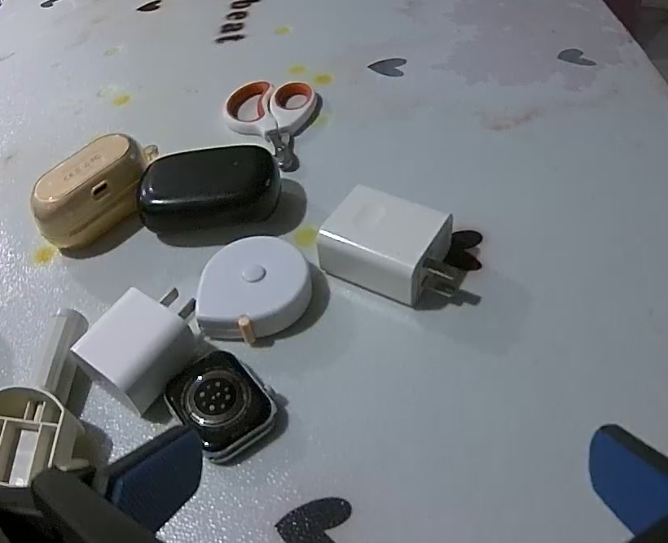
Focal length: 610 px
Input: I need to know if the round tape measure is closer than 50cm to the camera. (yes/no)
Output: Yes
Input: Locate a white plastic holder with one point.
Output: (18, 437)
Input: Find a beige case and give the pixel.
Output: (87, 193)
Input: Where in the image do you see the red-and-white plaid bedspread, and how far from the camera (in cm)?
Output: There isn't a red-and-white plaid bedspread in this view.
